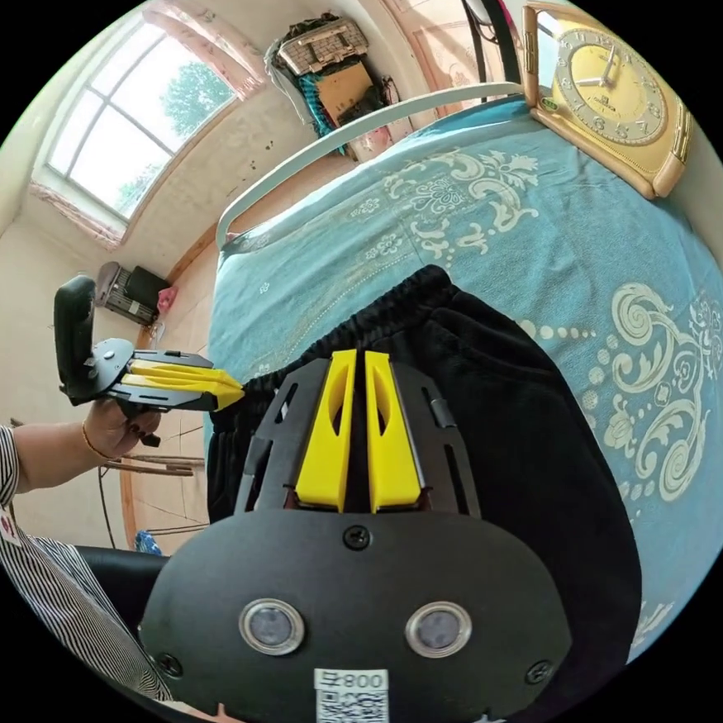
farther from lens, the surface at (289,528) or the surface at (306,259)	the surface at (306,259)
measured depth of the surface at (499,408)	20.1 cm
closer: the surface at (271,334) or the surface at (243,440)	the surface at (243,440)
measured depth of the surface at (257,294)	43.9 cm
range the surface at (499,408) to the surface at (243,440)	34.3 cm
